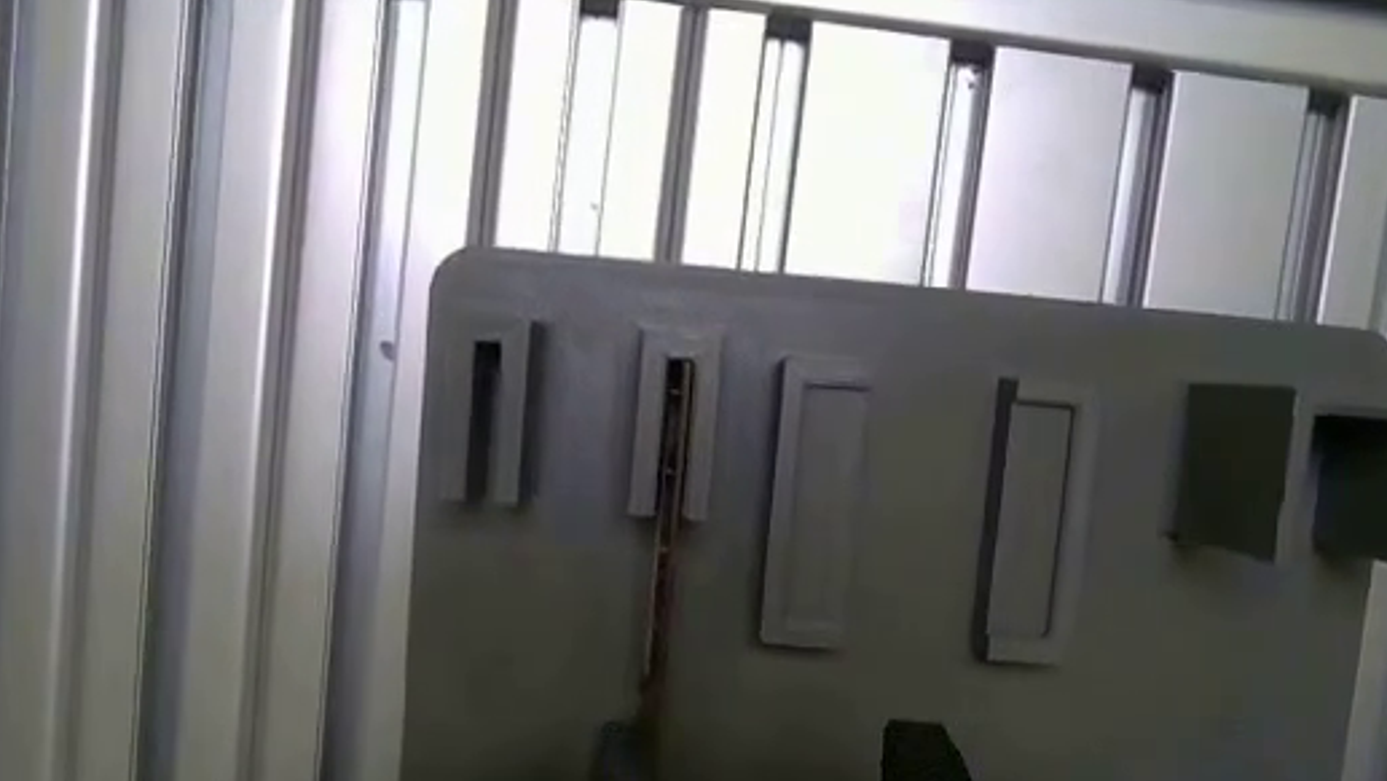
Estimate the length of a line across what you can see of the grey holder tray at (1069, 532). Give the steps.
Real size ≈ 20.3 cm
Edge pixels: (414, 618), (1349, 704)
Size in pixels = sqrt((1349 - 414)^2 + (704 - 618)^2) = 939 px
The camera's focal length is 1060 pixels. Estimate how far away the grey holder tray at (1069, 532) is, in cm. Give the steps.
Distance from the camera = focal length * real size / size in pixels = 1060 * 20.3 / 939 = 22.9 cm
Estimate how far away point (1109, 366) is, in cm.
22.0
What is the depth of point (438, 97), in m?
0.219
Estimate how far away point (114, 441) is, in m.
0.222
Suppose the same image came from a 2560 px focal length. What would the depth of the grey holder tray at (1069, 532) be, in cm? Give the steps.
Distance from the camera = focal length * real size / size in pixels = 2560 * 20.3 / 939 = 55.3 cm
